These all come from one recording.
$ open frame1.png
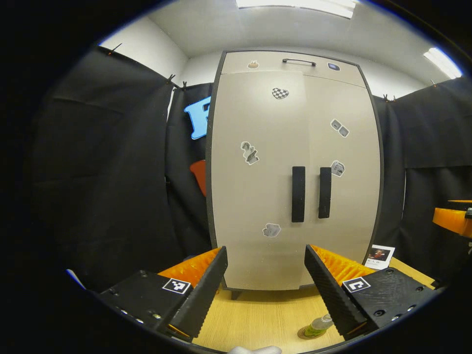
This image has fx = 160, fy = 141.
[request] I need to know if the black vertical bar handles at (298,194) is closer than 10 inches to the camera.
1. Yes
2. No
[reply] 2
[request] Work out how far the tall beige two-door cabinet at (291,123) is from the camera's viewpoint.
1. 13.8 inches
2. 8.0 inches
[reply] 1
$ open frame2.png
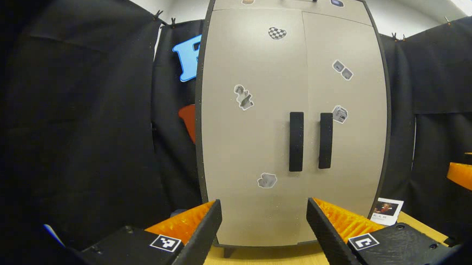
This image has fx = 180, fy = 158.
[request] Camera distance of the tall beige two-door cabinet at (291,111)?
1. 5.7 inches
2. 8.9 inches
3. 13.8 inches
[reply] 3
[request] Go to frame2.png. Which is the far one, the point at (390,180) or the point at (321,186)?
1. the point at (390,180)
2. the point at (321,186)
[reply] 1
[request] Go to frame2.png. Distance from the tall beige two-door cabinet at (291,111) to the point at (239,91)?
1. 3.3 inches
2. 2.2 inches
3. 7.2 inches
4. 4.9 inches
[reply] 4
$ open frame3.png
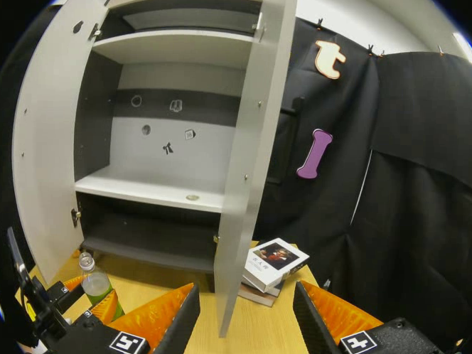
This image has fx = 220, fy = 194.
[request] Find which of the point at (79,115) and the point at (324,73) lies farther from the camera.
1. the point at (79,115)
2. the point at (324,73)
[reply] 2
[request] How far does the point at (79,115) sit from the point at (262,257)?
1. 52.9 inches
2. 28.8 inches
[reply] 2
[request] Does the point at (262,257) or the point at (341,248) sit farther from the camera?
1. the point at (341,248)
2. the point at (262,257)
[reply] 1
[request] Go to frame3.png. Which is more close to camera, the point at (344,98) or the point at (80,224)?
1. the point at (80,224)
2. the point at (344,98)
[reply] 1
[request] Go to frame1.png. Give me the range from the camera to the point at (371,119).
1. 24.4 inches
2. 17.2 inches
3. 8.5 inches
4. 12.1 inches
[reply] 4
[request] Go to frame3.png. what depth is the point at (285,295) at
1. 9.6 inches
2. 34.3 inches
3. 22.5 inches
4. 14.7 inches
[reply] 3
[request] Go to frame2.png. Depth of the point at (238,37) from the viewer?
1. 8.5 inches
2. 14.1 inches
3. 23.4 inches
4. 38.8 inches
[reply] 2
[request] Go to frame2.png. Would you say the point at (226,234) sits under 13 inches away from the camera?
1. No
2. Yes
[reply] 1
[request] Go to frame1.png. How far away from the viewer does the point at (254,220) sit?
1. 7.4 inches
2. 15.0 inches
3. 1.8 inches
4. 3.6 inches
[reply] 2
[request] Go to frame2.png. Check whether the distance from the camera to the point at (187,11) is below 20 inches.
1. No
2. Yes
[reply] 1
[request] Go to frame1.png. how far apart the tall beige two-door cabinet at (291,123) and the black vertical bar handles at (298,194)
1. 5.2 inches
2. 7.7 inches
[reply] 2
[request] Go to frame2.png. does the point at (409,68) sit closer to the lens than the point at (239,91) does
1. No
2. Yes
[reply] 1
